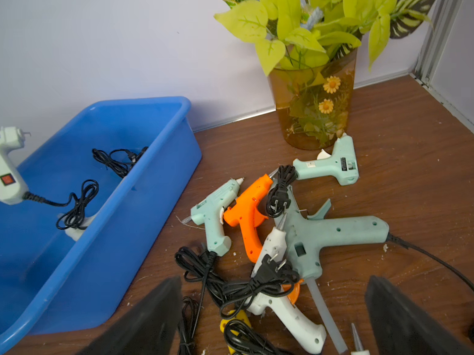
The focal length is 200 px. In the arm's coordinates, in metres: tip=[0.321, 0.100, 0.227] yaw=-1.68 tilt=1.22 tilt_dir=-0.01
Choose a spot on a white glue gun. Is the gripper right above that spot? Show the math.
White glue gun: pixel (283, 308)
Where the gripper would land: (313, 342)
Gap right in the picture ≈ -0.031 m
Gap up in the picture ≈ 0.030 m
Picture right, in the arm's axes = (cos(yaw), sin(yaw)) = (cos(-1.68), sin(-1.68)) = (-0.109, -0.994)
Picture up, in the arm's axes = (-sin(yaw), cos(yaw)) = (0.994, -0.109)
Move = gap right * picture right + gap up * picture up = -0.031 * (-0.109, -0.994) + 0.030 * (0.994, -0.109) = (0.033, 0.028) m
New position = tip + move = (0.321, 0.100) + (0.033, 0.028) = (0.354, 0.128) m
Length of the move = sqrt(0.033^2 + 0.028^2) = 0.043 m
Lined up (within 0.02 m)? 0.043 >= 0.02, so no
